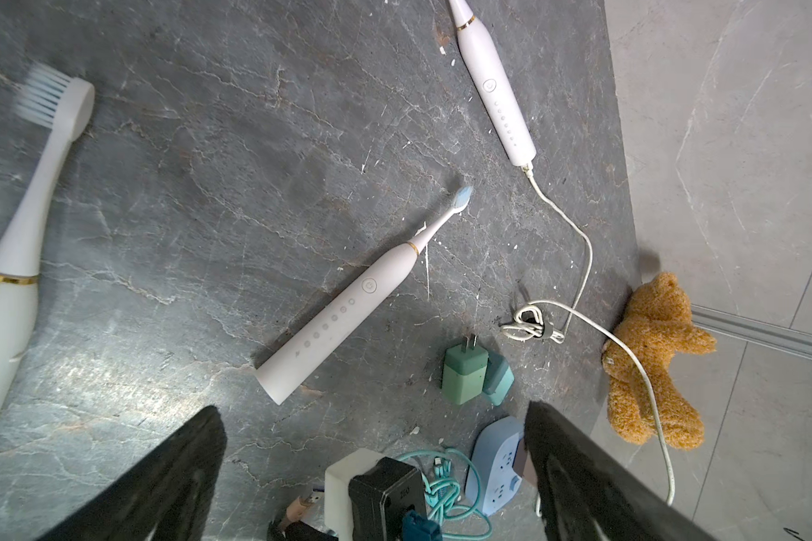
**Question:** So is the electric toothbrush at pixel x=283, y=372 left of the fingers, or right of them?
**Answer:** Left

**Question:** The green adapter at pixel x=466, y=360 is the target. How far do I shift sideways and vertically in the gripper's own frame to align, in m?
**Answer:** Right 0.086 meters and down 0.136 meters

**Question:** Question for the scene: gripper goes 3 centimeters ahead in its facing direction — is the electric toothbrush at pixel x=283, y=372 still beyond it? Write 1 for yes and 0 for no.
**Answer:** 1

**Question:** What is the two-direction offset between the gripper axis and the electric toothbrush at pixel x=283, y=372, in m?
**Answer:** Left 0.056 meters and down 0.058 meters

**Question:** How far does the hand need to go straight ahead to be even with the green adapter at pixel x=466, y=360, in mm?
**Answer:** Approximately 161 millimeters

